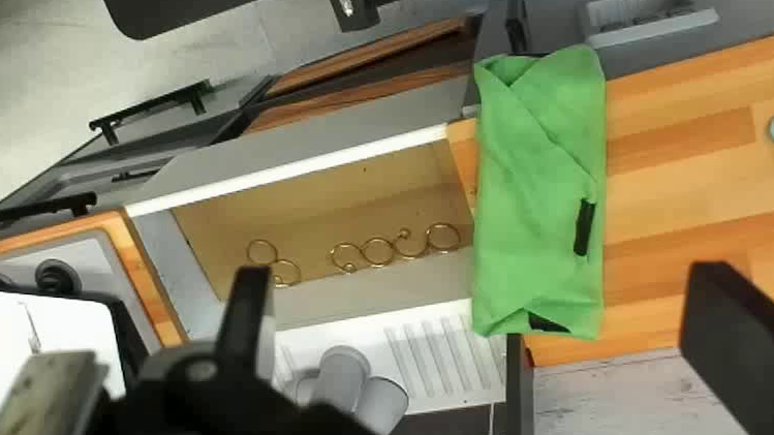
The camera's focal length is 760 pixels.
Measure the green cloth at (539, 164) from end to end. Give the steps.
Physical size ≈ 24.0 cm
Edges: (538, 331), (540, 58)
Apparent size = sqrt((540 - 538)^2 + (331 - 58)^2) = 273 px
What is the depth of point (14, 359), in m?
0.814
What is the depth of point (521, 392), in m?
0.652
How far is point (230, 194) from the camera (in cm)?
81.1
